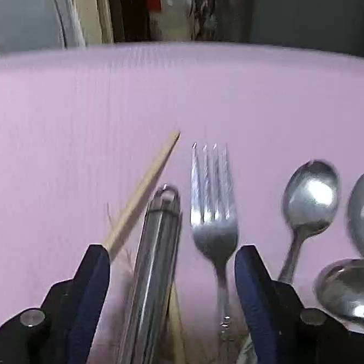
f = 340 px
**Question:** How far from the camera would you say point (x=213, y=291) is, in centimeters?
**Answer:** About 15.9 centimeters.

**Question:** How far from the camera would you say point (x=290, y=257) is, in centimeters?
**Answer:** About 16.9 centimeters.

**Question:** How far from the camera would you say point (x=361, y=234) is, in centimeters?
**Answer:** About 17.1 centimeters.

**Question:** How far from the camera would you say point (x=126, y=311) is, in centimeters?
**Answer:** About 15.1 centimeters.

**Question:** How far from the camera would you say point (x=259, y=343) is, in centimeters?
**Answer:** About 8.5 centimeters.

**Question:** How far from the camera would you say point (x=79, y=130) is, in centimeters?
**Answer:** About 21.3 centimeters.

